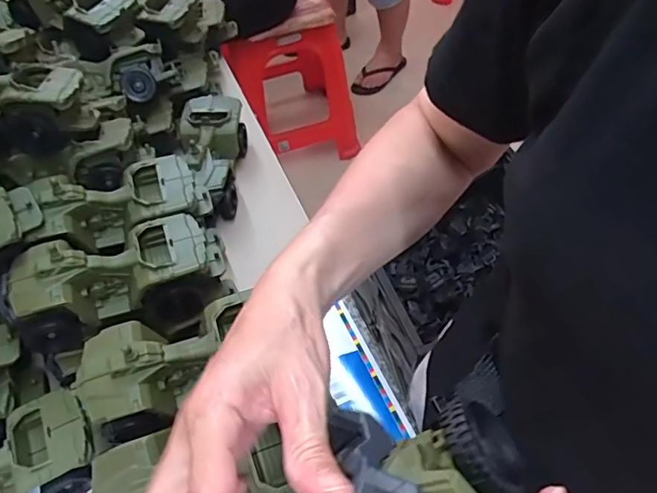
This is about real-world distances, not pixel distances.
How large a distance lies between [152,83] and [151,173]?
0.193m

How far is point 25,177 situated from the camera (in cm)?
57.2

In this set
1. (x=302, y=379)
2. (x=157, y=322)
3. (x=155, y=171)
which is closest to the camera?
(x=302, y=379)

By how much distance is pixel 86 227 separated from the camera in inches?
21.42

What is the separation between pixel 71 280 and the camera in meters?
0.473

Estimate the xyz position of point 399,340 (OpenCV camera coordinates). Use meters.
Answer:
(0.147, 0.196, 1.124)

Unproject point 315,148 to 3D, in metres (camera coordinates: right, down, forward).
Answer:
(-0.040, -0.300, 1.683)

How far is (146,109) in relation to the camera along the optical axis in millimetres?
713

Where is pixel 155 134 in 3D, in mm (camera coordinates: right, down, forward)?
(-225, -145, 709)

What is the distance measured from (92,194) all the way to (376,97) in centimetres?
153.3

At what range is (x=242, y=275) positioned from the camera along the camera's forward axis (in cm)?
77.1

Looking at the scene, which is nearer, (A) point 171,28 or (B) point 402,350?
(A) point 171,28

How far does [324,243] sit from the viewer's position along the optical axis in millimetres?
298

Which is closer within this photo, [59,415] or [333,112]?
[59,415]

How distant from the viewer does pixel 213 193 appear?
0.646 meters

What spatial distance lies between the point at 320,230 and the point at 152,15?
1.934 feet

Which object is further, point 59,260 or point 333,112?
point 333,112

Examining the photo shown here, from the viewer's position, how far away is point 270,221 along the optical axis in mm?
801

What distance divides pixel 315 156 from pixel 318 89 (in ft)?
1.222

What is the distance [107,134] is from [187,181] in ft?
0.372

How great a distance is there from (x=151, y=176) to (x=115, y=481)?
31.3 cm

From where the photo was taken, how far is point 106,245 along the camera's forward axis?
555mm

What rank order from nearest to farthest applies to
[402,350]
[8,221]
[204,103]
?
[8,221], [204,103], [402,350]
